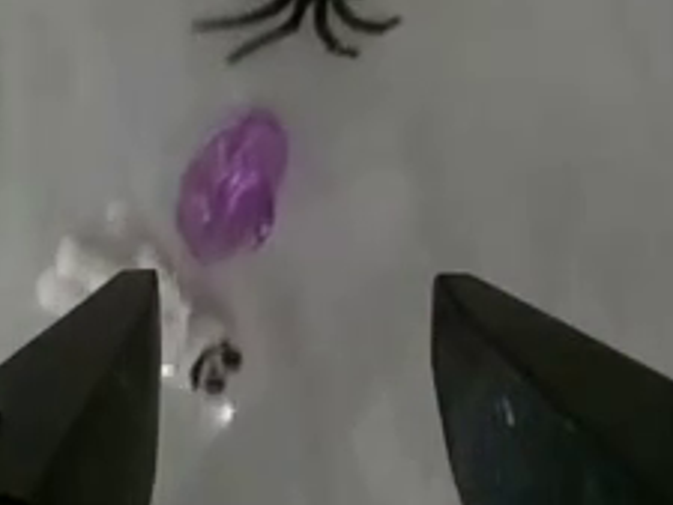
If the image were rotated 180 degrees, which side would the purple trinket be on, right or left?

Right.

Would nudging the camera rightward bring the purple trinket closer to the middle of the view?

No.

